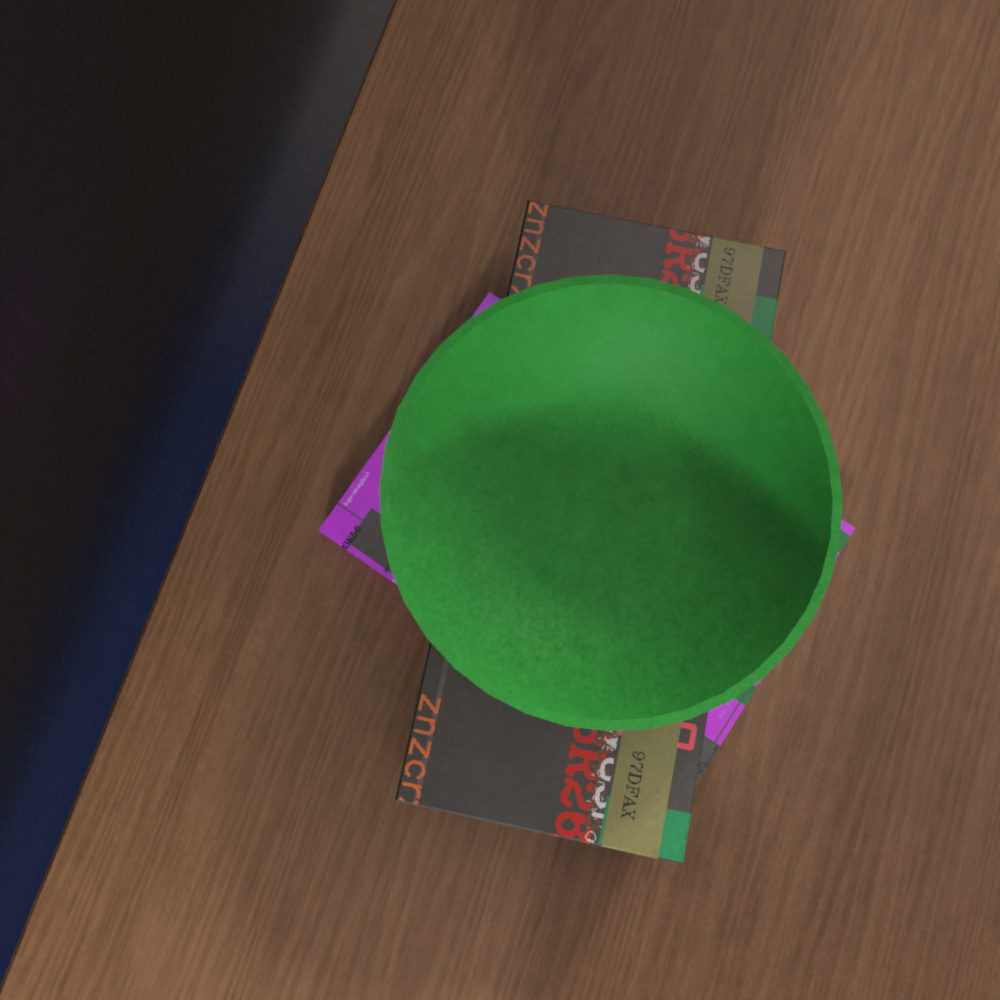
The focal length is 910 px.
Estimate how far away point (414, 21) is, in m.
0.41
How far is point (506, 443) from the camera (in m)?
0.31
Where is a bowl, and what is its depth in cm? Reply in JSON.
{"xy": [610, 502], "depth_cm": 30.6}
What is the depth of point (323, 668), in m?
0.36
